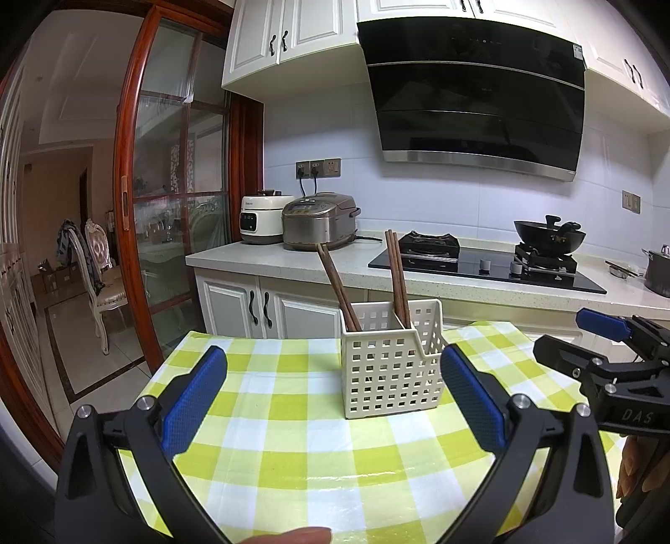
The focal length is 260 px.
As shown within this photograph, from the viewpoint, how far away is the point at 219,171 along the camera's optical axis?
4.217 ft

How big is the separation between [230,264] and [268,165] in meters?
0.786

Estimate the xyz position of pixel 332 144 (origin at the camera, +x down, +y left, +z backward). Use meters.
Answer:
(-0.674, 0.008, -1.204)

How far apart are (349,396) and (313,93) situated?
1433 mm

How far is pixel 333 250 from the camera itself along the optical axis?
0.982 meters

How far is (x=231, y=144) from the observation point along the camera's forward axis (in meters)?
1.258

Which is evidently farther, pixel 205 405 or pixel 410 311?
pixel 410 311

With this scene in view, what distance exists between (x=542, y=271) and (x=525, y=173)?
0.536 m

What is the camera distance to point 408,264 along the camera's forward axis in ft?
2.475

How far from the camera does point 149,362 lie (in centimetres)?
94.5

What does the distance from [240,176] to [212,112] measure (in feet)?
1.419

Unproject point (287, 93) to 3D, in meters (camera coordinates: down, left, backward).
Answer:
(-1.009, 0.261, -1.160)

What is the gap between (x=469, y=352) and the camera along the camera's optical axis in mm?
463

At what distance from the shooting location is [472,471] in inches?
8.30

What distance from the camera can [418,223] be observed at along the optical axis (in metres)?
1.153

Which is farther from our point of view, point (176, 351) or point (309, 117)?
point (309, 117)

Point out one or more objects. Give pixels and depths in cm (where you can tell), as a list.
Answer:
- wooden sliding glass door [168,188]
- black wok [549,239]: 61.1 cm
- green-checked tablecloth [293,452]: 26.7 cm
- counter [272,255]
- gas hob [482,260]
- cream perforated utensil holder [392,368]: 29.7 cm

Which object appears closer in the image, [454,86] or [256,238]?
[454,86]
